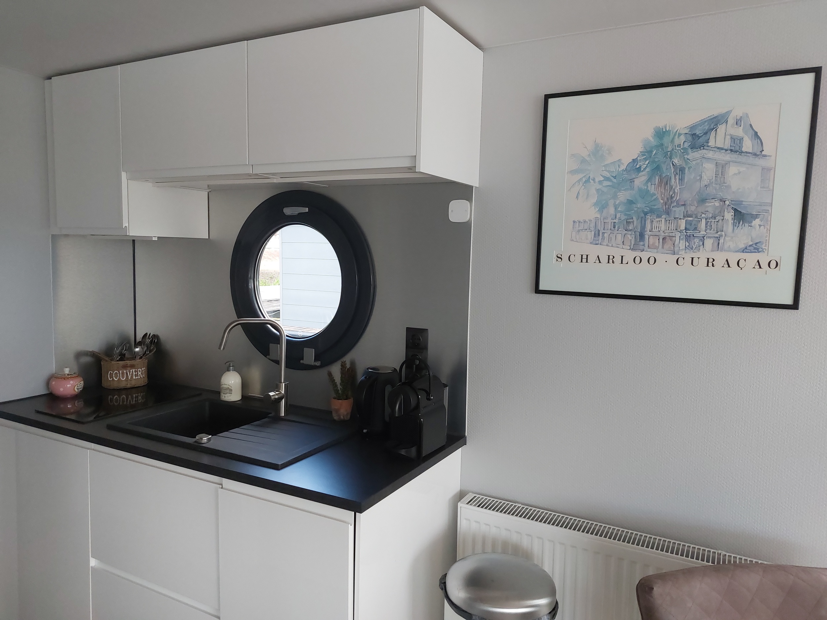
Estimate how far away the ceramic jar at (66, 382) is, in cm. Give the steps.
Endpoints: (48, 382), (83, 382)
True size ≈ 14.5 cm
Size in pixels = 83 - 48 = 35 px
Focal length ≈ 570 px
Distance = focal length · true size / size in pixels = 570 · 14.5 / 35 = 236.1 cm
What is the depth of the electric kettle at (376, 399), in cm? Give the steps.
Endpoints: (382, 365), (366, 432)
True size ≈ 23.7 cm
Size in pixels = √((382 - 366)² + (432 - 365)²) = 69 px
Distance = focal length · true size / size in pixels = 570 · 23.7 / 69 = 195.8 cm
